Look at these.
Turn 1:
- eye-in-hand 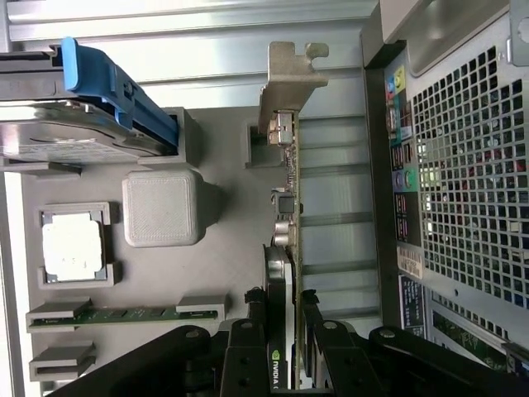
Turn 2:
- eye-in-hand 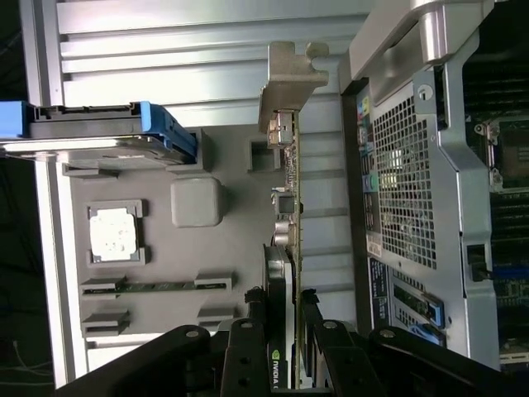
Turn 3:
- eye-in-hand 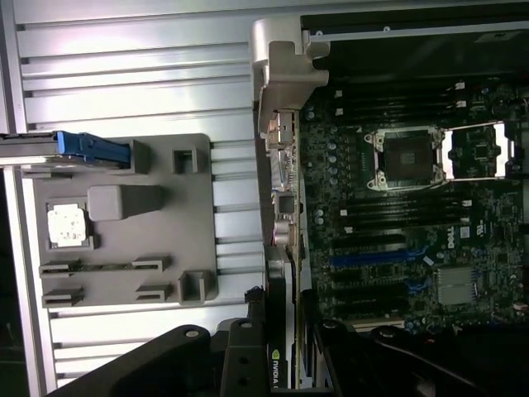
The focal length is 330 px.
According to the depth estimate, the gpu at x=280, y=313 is 14 centimetres from the camera.
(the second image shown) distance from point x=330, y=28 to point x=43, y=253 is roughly 38 centimetres
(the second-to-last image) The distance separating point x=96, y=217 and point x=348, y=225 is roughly 25 centimetres.
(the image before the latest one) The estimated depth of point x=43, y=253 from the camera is 33 centimetres.
